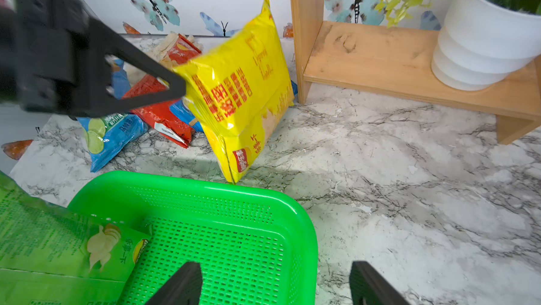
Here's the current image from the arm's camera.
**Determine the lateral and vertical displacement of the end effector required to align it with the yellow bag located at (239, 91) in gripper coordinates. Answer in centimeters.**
left 3.7 cm; up 5.0 cm

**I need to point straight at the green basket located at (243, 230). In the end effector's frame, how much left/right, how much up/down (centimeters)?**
left 4.7 cm; down 16.6 cm

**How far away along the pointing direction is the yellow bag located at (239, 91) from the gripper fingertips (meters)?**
0.176 m

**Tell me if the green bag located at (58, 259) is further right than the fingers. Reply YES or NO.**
NO

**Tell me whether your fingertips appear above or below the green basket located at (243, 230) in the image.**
below

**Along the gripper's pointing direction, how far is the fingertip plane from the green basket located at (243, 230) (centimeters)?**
19.4 cm

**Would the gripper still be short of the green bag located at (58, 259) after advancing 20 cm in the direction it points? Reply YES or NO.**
NO

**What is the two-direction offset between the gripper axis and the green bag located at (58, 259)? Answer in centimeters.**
left 24.9 cm; down 11.5 cm

